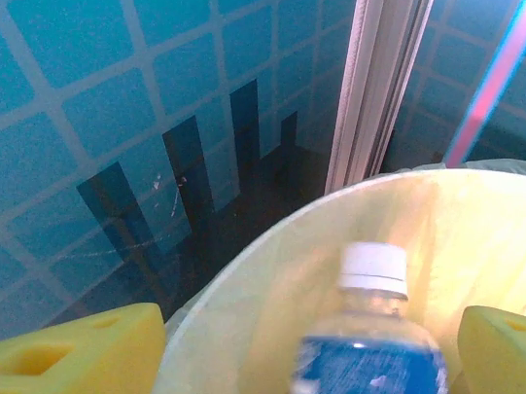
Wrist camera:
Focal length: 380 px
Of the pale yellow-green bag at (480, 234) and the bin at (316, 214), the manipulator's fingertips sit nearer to the bin.
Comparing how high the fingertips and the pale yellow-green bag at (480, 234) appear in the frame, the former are lower.
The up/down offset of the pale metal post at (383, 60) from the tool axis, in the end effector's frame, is 2.8 cm up.
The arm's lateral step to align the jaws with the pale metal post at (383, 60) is 5.2 cm to the right.
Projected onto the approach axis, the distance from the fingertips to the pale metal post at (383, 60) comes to 22.1 cm.
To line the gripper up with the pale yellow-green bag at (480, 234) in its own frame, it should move 9.1 cm to the right and 4.3 cm down.
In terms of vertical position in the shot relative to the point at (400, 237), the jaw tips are further down.
